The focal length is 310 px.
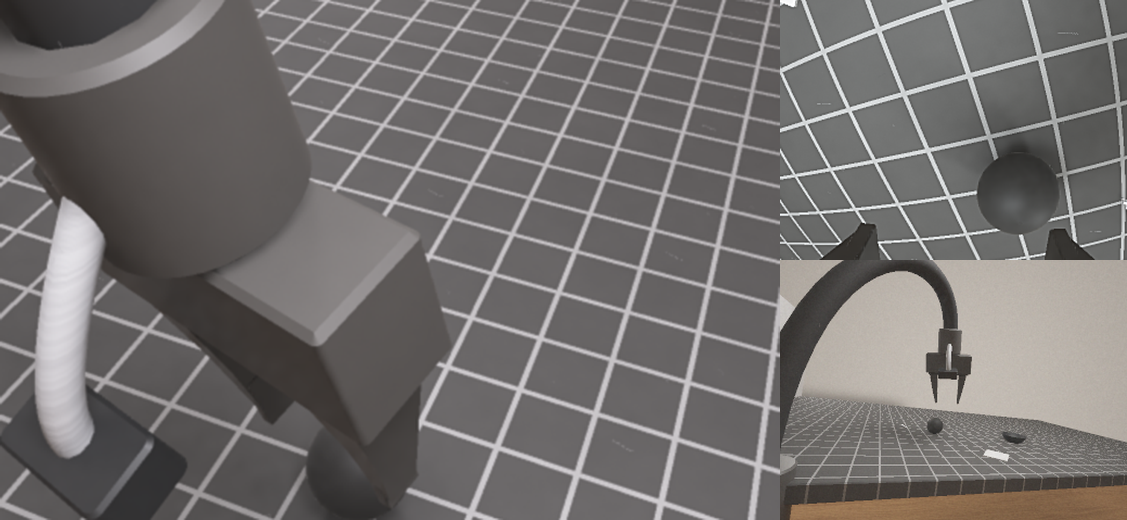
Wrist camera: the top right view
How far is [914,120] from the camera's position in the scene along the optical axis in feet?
0.719

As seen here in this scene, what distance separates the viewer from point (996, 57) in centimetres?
18.9

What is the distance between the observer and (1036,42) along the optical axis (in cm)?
18.0

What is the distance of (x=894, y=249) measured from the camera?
0.980 ft

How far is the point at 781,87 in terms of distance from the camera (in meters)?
0.223

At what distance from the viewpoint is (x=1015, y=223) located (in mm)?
180

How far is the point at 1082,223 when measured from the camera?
249mm

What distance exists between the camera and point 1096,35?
17.2 cm

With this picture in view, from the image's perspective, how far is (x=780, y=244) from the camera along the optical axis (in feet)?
1.119
